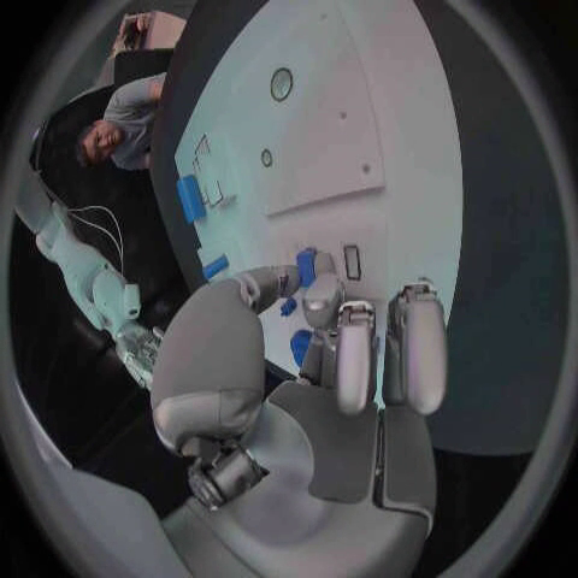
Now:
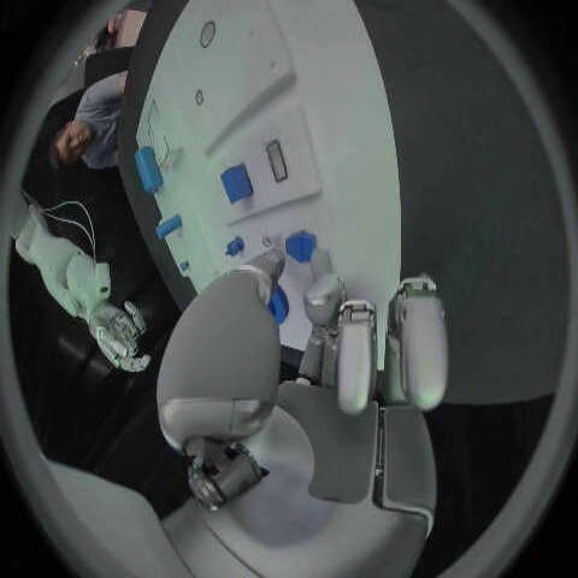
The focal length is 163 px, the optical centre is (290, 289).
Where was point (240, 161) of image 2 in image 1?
[311, 245]
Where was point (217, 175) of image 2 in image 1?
[279, 242]
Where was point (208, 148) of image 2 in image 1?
[273, 215]
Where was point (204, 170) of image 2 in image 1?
[262, 229]
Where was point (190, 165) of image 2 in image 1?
[245, 217]
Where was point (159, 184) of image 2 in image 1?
[201, 216]
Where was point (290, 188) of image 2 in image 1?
[361, 289]
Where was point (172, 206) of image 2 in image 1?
[217, 244]
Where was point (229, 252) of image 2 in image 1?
[284, 314]
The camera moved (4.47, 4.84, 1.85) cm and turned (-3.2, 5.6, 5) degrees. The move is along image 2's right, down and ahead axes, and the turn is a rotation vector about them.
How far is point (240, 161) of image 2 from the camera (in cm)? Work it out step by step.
Match in image 1: (311, 245)
Lens distortion: too large to triangulate
Estimated depth ~ 12.0 cm
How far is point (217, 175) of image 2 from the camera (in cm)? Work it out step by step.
Match in image 1: (279, 242)
Lens distortion: too large to triangulate
Estimated depth ~ 14.4 cm
